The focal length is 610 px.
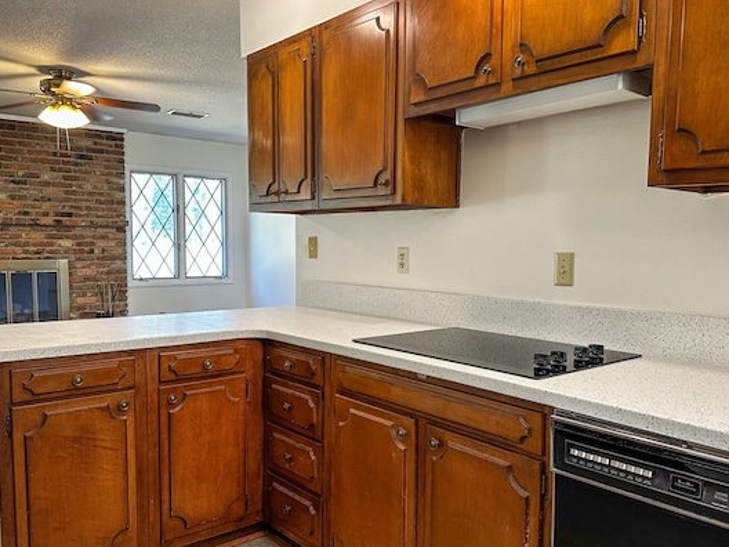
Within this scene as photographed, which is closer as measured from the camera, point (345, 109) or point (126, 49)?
point (345, 109)

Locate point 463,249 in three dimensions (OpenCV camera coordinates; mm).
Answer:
(403, -97, 2487)

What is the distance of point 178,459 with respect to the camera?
2.30 m

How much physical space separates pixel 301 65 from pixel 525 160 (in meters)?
1.15

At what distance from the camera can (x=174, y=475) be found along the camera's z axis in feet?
7.51

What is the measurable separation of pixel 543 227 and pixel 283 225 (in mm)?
5346

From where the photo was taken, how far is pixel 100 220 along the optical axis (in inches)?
254

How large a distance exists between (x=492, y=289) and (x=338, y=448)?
84cm

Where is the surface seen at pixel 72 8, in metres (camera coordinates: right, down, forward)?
(-1.56, -1.41, 3.34)

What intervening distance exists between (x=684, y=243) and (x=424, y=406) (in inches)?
36.2

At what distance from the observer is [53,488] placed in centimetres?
204

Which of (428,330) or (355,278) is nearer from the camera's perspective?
(428,330)

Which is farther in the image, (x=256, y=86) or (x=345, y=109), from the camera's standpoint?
(x=256, y=86)

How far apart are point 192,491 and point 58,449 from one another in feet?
1.73

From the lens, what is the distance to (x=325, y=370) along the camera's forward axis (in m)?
2.16

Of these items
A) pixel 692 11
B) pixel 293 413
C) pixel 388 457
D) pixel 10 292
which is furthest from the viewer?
pixel 10 292

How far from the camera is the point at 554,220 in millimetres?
2156

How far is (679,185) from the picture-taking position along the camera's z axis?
1.54 meters

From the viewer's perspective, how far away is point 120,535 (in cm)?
218

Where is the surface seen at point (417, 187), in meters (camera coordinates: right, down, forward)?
(0.21, -0.33, 2.36)

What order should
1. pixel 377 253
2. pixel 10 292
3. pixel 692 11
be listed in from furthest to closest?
pixel 10 292, pixel 377 253, pixel 692 11

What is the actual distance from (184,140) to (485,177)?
560cm

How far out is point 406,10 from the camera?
7.45 feet
